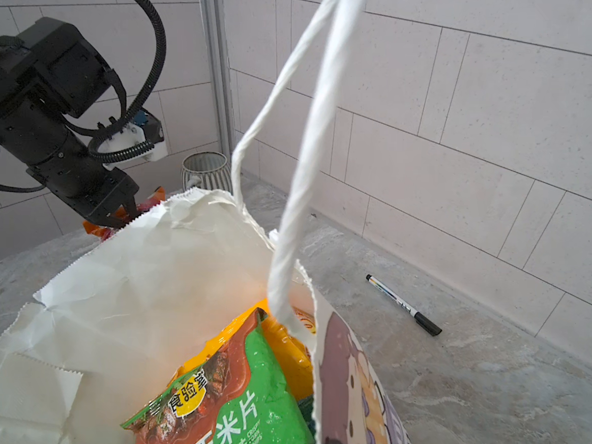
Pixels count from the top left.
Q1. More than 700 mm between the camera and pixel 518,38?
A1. No

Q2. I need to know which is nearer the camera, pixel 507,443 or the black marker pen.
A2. Pixel 507,443

